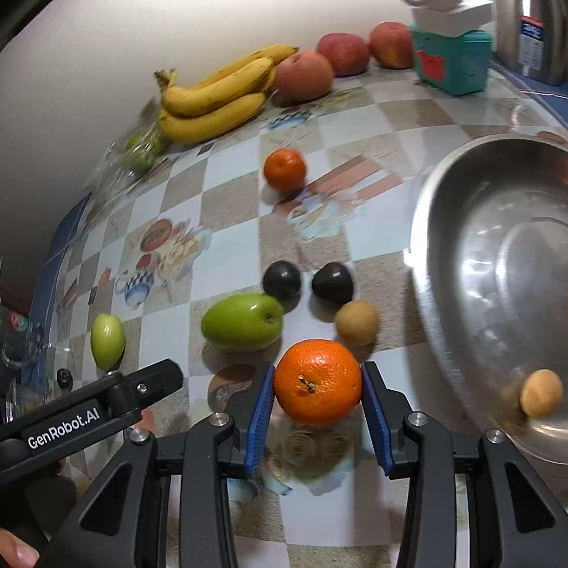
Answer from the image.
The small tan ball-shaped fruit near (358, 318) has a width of 0.023m.
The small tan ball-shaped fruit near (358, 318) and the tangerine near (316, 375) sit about 0.046m from each other.
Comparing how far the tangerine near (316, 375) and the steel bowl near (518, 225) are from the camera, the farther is the steel bowl.
